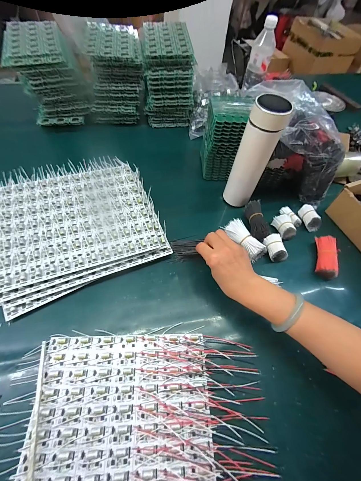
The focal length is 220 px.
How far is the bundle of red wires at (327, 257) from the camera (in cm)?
45.7
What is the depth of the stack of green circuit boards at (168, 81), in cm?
65.9
